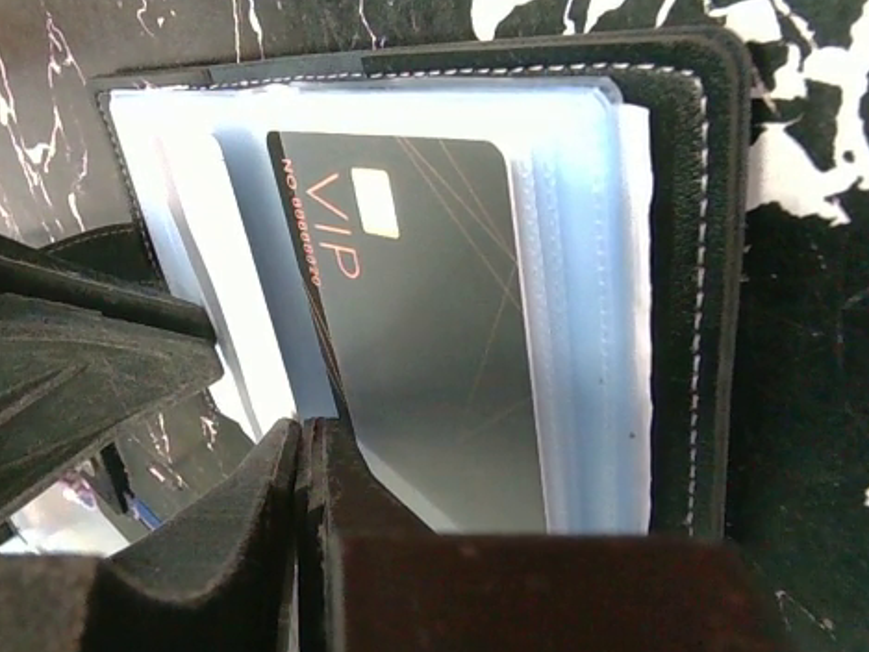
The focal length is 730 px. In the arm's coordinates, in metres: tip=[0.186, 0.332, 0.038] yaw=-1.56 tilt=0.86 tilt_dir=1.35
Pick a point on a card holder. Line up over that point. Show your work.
Card holder: at (688, 73)
Going straight down, the gripper lands at: (349, 401)
Gap right in the image: about 0.047 m
Gap up in the image: about 0.081 m
Image right, in the arm's axes = (cos(yaw), sin(yaw)) = (cos(-1.56), sin(-1.56)) = (0.011, -1.000)
Image up, in the arm's axes = (-sin(yaw), cos(yaw)) = (1.000, 0.011)
Move = gap right * image right + gap up * image up = 0.047 * (0.011, -1.000) + 0.081 * (1.000, 0.011) = (0.082, -0.046) m
Target = tip + move = (0.186, 0.332) + (0.082, -0.046) = (0.268, 0.286) m
Length of the move = sqrt(0.082^2 + (-0.046)^2) = 0.094 m
Already lined up (within 0.02 m)? 0.094 >= 0.02, so no
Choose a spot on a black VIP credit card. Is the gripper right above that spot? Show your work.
Black VIP credit card: at (401, 221)
Going straight down, the gripper lands at: (349, 401)
Gap right in the image: about 0.012 m
Gap up in the image: about 0.049 m
Image right, in the arm's axes = (cos(yaw), sin(yaw)) = (cos(-1.56), sin(-1.56)) = (0.011, -1.000)
Image up, in the arm's axes = (-sin(yaw), cos(yaw)) = (1.000, 0.011)
Move = gap right * image right + gap up * image up = 0.012 * (0.011, -1.000) + 0.049 * (1.000, 0.011) = (0.049, -0.011) m
Target = tip + move = (0.186, 0.332) + (0.049, -0.011) = (0.235, 0.321) m
Length of the move = sqrt(0.049^2 + (-0.011)^2) = 0.050 m
Lined up (within 0.02 m)? 0.050 >= 0.02, so no
